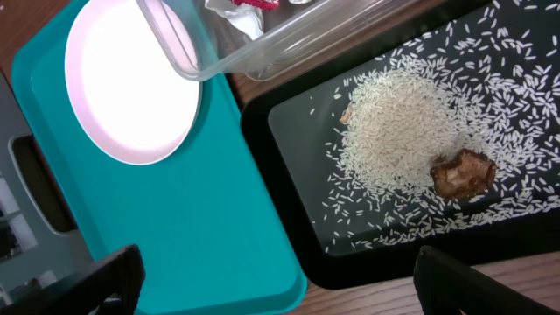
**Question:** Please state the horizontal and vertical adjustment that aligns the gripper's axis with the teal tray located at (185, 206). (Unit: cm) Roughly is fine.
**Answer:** The gripper should go 11cm left and 13cm down.

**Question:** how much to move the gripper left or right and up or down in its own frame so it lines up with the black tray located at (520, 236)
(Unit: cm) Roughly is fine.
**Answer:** The gripper should go 20cm right and 9cm down.

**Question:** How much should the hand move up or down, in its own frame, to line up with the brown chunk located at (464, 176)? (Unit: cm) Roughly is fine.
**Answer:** Move 3cm down.

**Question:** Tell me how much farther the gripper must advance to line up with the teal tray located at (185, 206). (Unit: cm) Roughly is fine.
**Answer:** I'd say 22cm.

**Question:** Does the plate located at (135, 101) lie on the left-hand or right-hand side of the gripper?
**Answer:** left

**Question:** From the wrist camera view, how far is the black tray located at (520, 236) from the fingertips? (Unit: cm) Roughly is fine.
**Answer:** Distance is 25cm.

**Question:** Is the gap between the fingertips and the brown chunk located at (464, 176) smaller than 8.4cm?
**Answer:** No

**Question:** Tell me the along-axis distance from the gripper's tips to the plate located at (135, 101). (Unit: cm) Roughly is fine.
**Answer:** Still 25cm.

